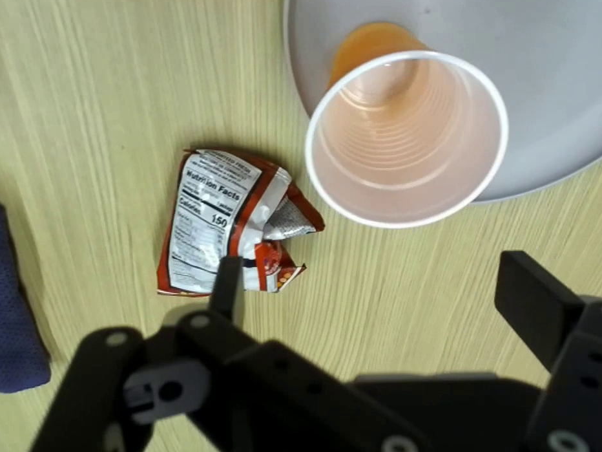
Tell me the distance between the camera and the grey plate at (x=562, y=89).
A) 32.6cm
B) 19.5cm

A

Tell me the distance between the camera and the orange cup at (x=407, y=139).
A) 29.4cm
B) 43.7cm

A

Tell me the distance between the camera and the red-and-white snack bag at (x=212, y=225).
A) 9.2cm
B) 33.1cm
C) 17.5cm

B

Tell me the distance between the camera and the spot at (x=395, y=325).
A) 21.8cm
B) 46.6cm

B

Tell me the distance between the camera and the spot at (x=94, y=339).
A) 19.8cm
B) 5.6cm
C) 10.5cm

C

